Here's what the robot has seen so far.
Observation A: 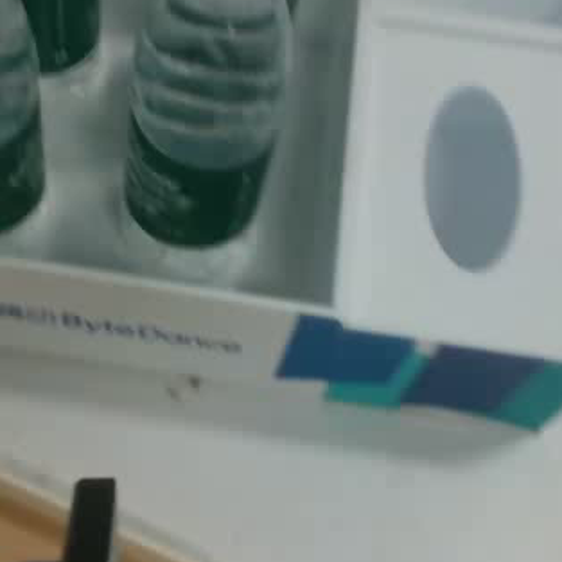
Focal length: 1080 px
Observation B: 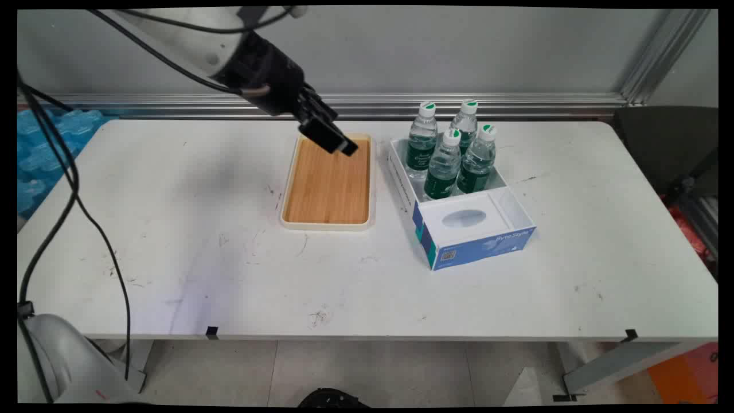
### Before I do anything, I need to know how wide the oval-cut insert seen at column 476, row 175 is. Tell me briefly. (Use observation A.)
Approximately 3.8 cm.

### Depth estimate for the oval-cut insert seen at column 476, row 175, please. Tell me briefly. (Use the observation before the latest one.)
44.0 cm from the camera.

